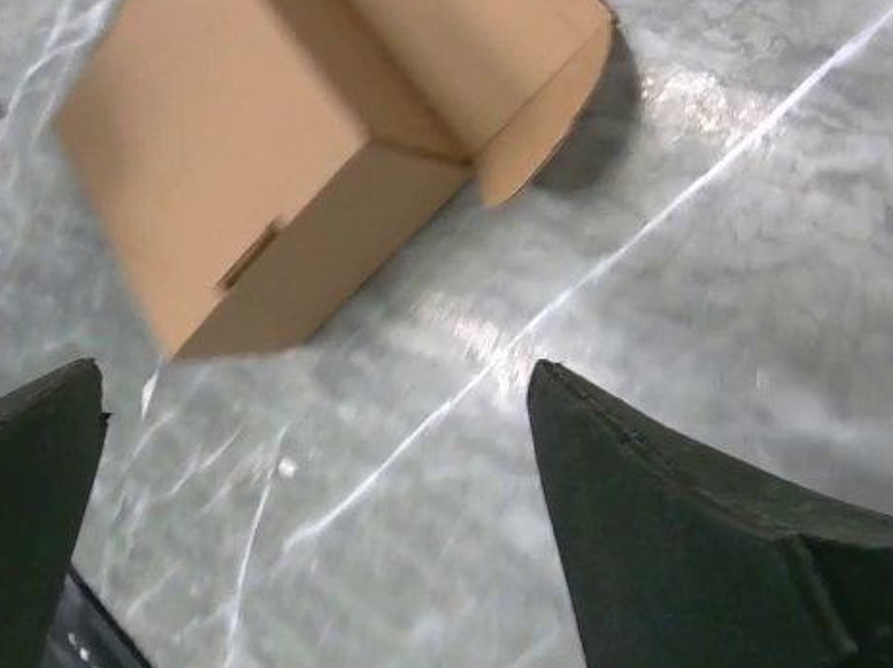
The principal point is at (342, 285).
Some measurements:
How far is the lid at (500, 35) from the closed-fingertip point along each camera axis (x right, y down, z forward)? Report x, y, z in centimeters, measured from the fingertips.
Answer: (5.5, -9.7, 8.7)
